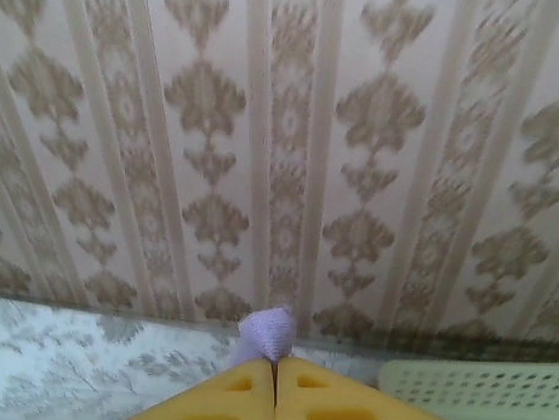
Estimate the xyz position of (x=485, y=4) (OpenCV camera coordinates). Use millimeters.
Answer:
(135, -134, 308)

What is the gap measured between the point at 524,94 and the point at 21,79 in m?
0.403

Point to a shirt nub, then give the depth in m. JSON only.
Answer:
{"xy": [267, 333], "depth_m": 0.098}

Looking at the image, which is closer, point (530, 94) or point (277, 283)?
point (530, 94)

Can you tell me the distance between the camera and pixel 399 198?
0.423m

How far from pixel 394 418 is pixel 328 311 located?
18.92 inches

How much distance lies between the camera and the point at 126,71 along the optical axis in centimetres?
37.6

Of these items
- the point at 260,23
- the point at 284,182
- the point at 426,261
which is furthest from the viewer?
the point at 426,261

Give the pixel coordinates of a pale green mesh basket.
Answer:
(519, 397)

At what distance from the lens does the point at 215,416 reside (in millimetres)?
71

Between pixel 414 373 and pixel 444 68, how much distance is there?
0.277 metres

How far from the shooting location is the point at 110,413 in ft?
1.589

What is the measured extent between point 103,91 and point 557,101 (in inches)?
13.92

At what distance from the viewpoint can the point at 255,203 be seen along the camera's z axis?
450 mm

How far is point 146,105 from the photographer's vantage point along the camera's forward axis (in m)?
0.396

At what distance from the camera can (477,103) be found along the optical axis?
1.162 ft

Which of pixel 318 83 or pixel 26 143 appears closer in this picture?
pixel 318 83

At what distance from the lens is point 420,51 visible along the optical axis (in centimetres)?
33.5

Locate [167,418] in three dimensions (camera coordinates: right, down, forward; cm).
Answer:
(-1.6, 3.0, 6.9)
